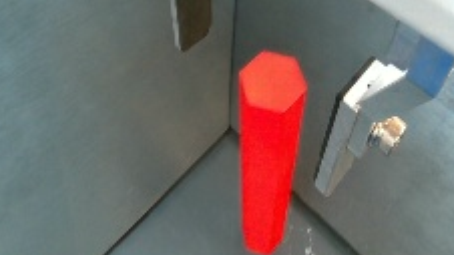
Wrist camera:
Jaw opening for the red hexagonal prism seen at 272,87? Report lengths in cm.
Best guess: 3.7 centimeters.

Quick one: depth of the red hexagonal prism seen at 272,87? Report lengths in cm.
Somewhere near 18.8 centimeters.

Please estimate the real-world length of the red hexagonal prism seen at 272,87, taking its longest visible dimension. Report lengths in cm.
close to 15.1 centimeters

